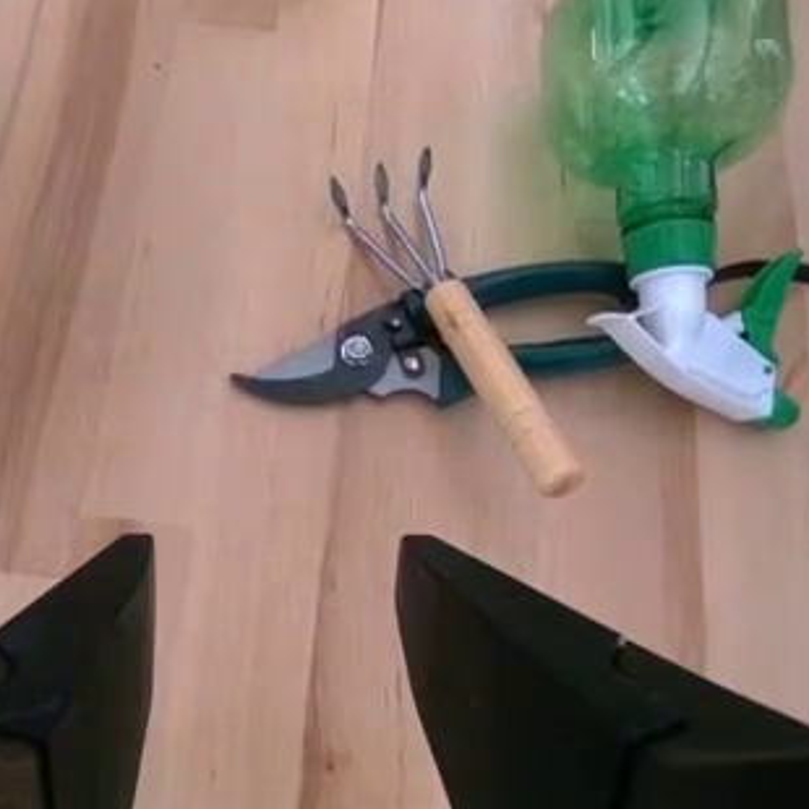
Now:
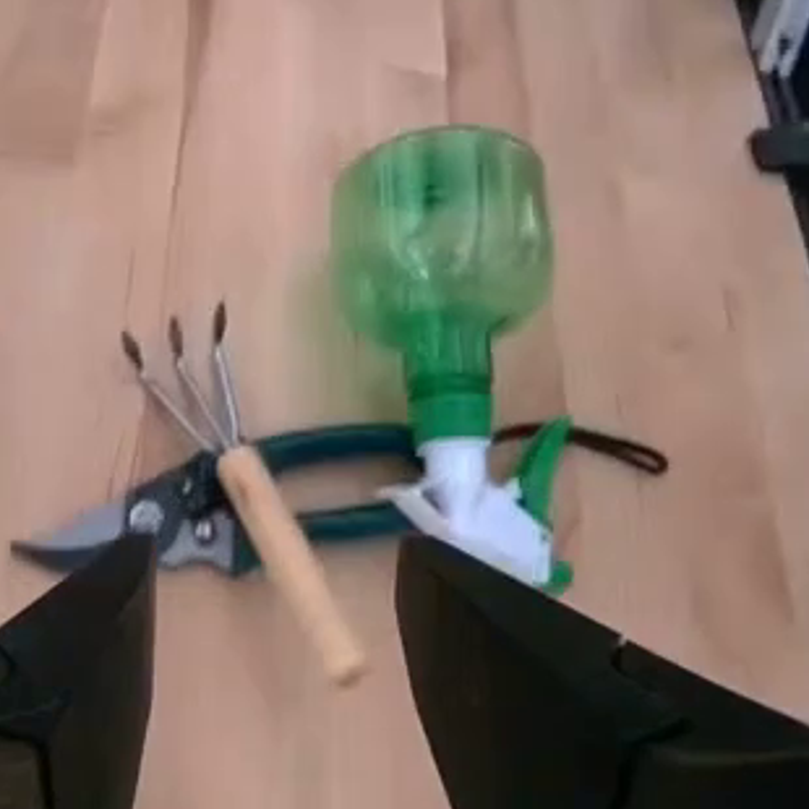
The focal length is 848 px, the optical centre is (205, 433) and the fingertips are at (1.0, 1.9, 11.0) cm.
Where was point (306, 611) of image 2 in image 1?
[519, 428]
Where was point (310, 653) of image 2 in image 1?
[521, 467]
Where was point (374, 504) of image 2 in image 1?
[586, 337]
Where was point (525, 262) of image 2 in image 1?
[760, 80]
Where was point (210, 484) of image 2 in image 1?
[418, 317]
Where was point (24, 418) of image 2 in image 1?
[238, 263]
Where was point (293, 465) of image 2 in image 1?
[499, 304]
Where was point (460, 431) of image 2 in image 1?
[679, 259]
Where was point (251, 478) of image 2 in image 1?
[461, 310]
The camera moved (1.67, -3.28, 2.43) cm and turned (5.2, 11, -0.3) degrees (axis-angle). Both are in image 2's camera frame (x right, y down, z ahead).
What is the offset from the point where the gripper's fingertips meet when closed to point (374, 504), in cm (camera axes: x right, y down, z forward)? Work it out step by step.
In image 1: (586, 337)
Lens distortion: small
Corrected for the turn = (586, 337) rotated by (-5.2, -11, 0.3) degrees = (402, 420)
Shift in y = 420 − 504 = -84 px
Pixels from centre = 420 − 433 = -13 px
Depth = (focal length × move down − pixels from centre × move ahead) ÷ shift = (848 × (-3.28) − (-13) × 2.43) ÷ (-84) = (-2781.44 − (-31.59)) ÷ (-84) = -2749.85 ÷ (-84) = 32.7 cm
Right of the camera = (x − centre x) × depth ÷ focal length = (374 − 205) × 32.7 ÷ 848 = 6.5 cm
Down from the camera = (y − centre y) × depth ÷ focal length = (504 − 433) × 32.7 ÷ 848 = 2.7 cm
Offset = (right, down, depth) − fingertips = (6.5, 2.7, 32.7) − (1.0, 1.9, 11.0) = (5.5, 0.8, 21.7) cm
Is that point where the fingertips would close? no
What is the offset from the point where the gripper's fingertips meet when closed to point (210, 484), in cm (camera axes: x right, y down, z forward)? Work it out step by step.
In image 1: (418, 317)
Lens distortion: small
Corrected for the turn = (418, 317) rotated by (-5.2, -11, 0.3) degrees = (250, 398)
Shift in y = 398 − 484 = -86 px
Pixels from centre = 398 − 433 = -35 px
Depth = (focal length × move down − pixels from centre × move ahead) ÷ shift = (848 × (-3.28) − (-35) × 2.43) ÷ (-86) = (-2781.44 − (-85.05)) ÷ (-86) = -2696.39 ÷ (-86) = 31.4 cm
Right of the camera = (x − centre x) × depth ÷ focal length = (210 − 205) × 31.4 ÷ 848 = 0.2 cm
Down from the camera = (y − centre y) × depth ÷ focal length = (484 − 433) × 31.4 ÷ 848 = 1.9 cm
Offset = (right, down, depth) − fingertips = (0.2, 1.9, 31.4) − (1.0, 1.9, 11.0) = (-0.8, 0.0, 20.4) cm
Is that point where the fingertips would close? no
